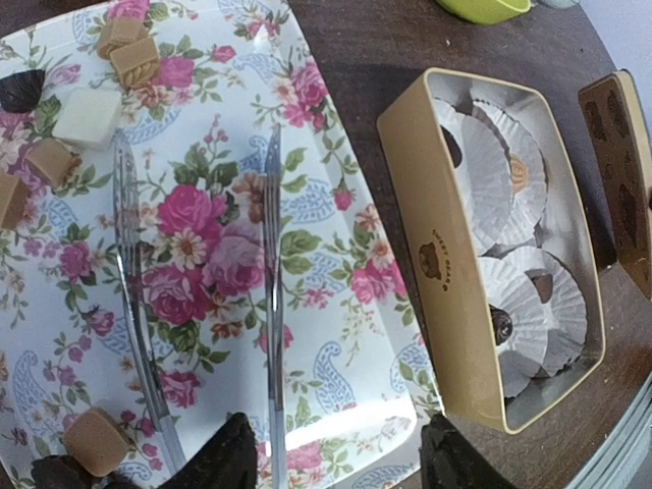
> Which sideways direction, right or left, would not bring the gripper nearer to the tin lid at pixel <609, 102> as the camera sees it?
Left
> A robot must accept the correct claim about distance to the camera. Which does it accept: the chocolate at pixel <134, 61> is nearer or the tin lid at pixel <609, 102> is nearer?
The chocolate is nearer
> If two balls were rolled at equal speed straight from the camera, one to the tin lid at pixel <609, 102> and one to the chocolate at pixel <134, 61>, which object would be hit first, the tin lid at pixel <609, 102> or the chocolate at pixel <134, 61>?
The chocolate
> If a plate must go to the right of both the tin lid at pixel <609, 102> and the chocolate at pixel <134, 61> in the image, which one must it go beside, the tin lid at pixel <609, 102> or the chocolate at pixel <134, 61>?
The tin lid
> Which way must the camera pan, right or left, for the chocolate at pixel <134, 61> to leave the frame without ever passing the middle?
Right
